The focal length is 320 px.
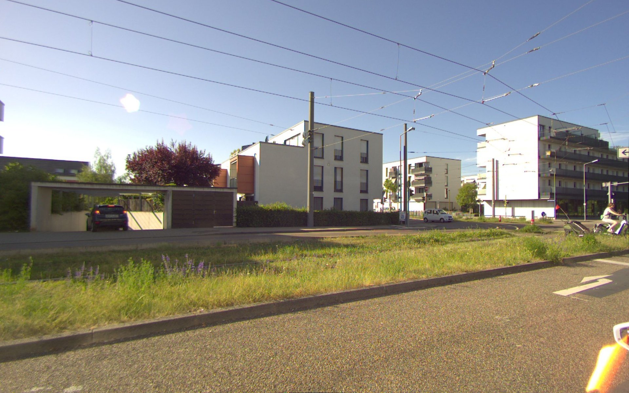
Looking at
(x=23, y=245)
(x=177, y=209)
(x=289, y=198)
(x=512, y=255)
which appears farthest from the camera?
(x=289, y=198)

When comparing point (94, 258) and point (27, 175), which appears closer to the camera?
point (94, 258)

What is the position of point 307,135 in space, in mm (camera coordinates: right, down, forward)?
(-692, -4671, 24544)

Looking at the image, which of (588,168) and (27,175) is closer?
(27,175)

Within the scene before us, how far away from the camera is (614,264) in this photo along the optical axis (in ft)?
26.3

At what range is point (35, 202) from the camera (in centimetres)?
1709

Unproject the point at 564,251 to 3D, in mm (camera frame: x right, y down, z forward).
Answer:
(6949, 1427, 9057)

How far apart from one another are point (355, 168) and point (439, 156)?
5247 cm

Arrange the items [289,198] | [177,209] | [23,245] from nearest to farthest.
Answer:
[23,245] → [177,209] → [289,198]

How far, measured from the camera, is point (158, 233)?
1676 centimetres

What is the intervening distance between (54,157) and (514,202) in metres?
85.2

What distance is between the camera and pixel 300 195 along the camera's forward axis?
28.9 metres

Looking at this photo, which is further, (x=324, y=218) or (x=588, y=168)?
(x=588, y=168)

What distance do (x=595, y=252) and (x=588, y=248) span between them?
19cm

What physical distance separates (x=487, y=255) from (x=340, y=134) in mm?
24595

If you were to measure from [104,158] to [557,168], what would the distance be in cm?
7591

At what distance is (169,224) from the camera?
791 inches

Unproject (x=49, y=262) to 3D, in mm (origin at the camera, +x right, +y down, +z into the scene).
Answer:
(-6418, 1479, 7753)

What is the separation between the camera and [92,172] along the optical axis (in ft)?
168

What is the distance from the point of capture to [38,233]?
15.3m

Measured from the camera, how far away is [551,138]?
2098 inches

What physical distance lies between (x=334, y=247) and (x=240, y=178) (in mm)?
18018

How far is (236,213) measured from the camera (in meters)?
22.1
